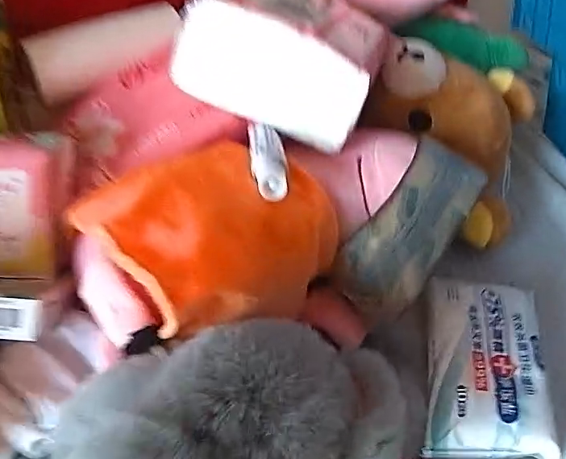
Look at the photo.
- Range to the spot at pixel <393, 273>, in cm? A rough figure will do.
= 22
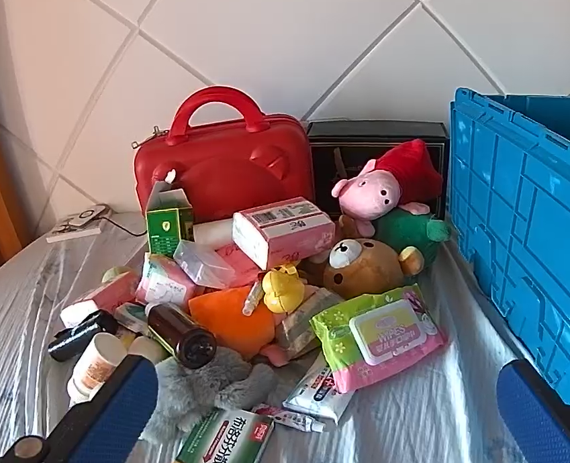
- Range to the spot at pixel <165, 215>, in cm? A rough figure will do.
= 58
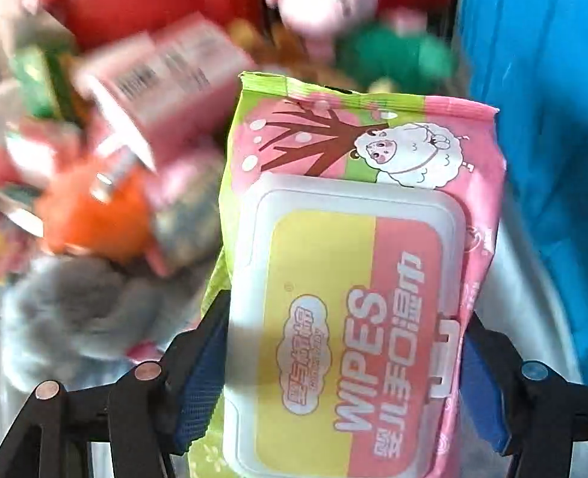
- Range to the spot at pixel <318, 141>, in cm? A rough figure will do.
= 10
